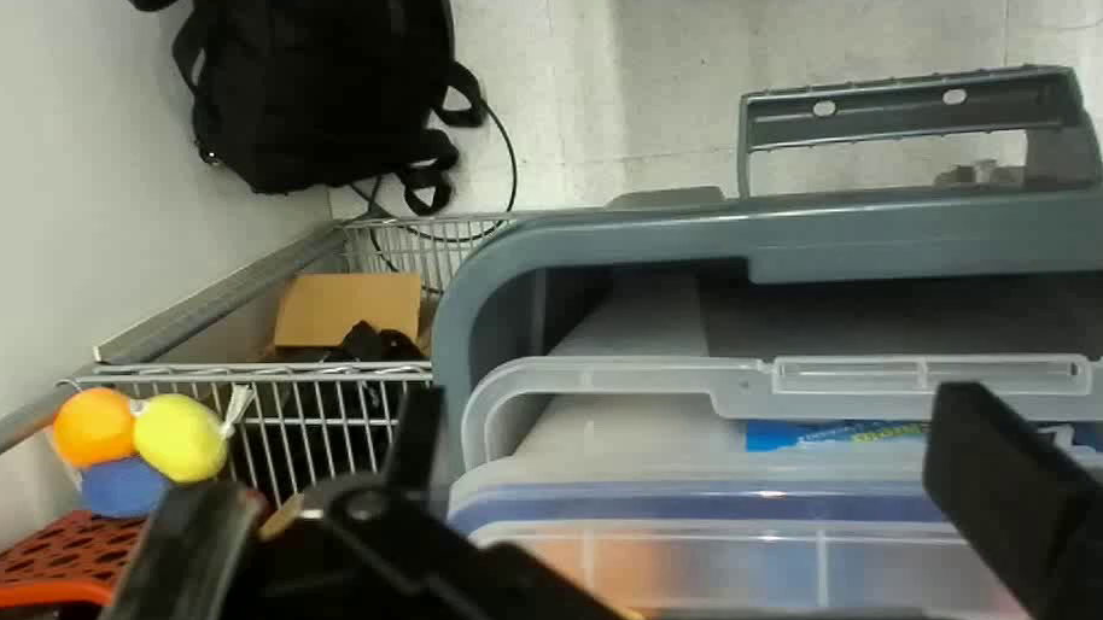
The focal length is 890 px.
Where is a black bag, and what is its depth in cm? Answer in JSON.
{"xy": [319, 29], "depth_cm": 111.2}
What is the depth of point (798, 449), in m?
0.33
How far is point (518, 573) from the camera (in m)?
0.09
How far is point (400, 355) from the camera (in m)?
1.12
